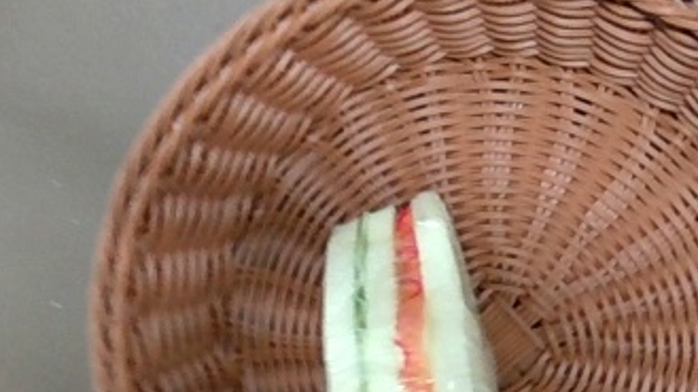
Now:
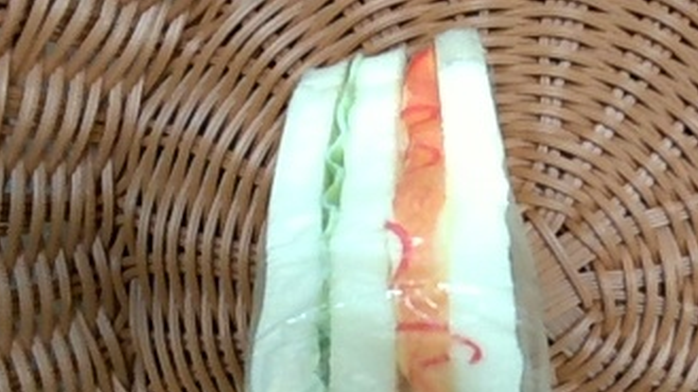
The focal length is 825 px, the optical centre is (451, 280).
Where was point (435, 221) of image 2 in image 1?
[421, 336]
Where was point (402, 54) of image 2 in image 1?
[392, 213]
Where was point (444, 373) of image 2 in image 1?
out of view
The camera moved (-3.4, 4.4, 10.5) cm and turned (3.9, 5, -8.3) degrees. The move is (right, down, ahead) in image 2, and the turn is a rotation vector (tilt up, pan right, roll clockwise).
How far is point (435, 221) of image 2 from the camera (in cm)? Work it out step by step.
Match in image 1: (421, 336)
Lens distortion: small
With the camera's turn undone = (421, 336) rotated by (-3.9, -5, 8.3) degrees = (336, 383)
Shift in y = 383 - 221 = 162 px
Pixels from centre = 383 - 280 = 103 px
Depth = (focal length * move down - pixels from centre * move ahead) / shift = (825 * 4.4 - 103 * 10.5) / 162 = (3630 - 1081.5) / 162 = 2548.5 / 162 = 15.7 cm
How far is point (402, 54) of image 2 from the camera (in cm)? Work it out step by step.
Match in image 1: (392, 213)
Lens distortion: small
With the camera's turn undone = (392, 213) rotated by (-3.9, -5, 8.3) degrees = (326, 256)
Shift in y = 256 - 54 = 202 px
Pixels from centre = 256 - 280 = -24 px
Depth = (focal length * move down - pixels from centre * move ahead) / shift = (825 * 4.4 - (-24) * 10.5) / 202 = (3630 - (-252)) / 202 = 3882 / 202 = 19.2 cm
